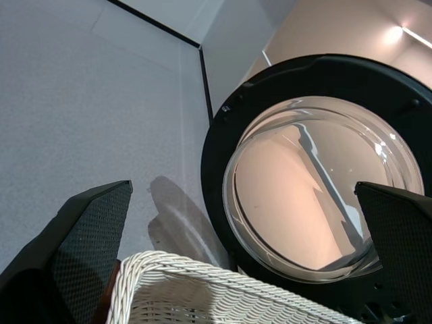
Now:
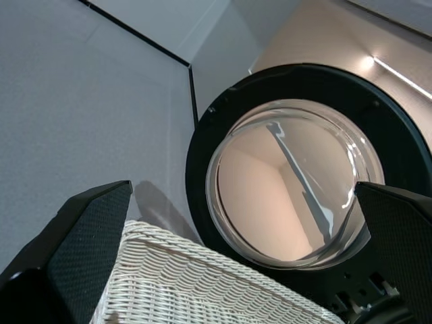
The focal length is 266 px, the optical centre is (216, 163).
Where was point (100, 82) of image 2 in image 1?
[108, 73]
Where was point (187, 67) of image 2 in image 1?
[198, 49]
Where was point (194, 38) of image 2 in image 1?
[203, 16]
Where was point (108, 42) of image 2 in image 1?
[113, 28]
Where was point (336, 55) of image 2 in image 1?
[359, 28]
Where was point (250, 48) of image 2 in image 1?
[263, 26]
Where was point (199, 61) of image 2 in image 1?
[209, 42]
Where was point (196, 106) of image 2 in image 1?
[209, 92]
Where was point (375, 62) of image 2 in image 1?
[404, 32]
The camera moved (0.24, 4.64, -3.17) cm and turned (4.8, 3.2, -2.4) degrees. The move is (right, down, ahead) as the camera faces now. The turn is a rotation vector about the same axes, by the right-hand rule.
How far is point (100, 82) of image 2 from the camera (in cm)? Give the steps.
In image 1: (108, 73)
Lens distortion: small
Without the rotation = (108, 73) rotated by (-4.8, -3.2, 2.4) degrees = (97, 91)
Disparity in y = 91 − 82 = 9 px, too small to triangulate
Depth by eye ≈ 108.6 cm
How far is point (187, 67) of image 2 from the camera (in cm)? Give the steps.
In image 1: (198, 49)
Lens distortion: small
Without the rotation = (198, 49) rotated by (-4.8, -3.2, 2.4) degrees = (188, 73)
Disparity in y = 73 − 67 = 6 px, too small to triangulate
Depth by eye ≈ 183.5 cm
